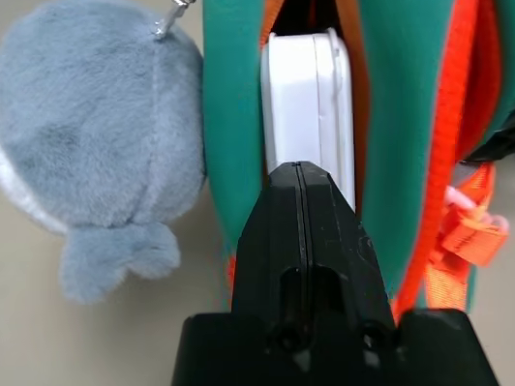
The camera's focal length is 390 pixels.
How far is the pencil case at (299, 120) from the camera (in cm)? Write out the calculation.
Real size ~ 2.9 cm
Endpoints: (263, 122), (351, 118)
Size in the image = sqrt((351 - 263)**2 + (122 - 118)**2) = 88 px
Distance from the camera = focal length * real size / size in the image = 390 * 2.9 / 88 = 12.9 cm
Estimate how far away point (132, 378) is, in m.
0.21
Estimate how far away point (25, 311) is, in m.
0.23
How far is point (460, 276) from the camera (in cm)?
19.2
